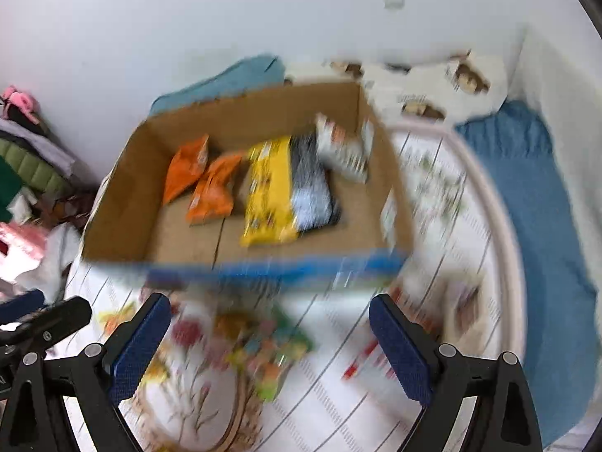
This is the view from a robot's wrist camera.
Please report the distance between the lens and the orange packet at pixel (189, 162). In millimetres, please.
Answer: 403 mm
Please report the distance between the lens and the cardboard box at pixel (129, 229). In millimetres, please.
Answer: 351 mm
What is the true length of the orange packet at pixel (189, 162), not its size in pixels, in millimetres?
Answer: 137 mm
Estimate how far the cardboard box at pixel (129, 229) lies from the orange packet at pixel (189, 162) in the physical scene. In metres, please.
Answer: 0.147 m
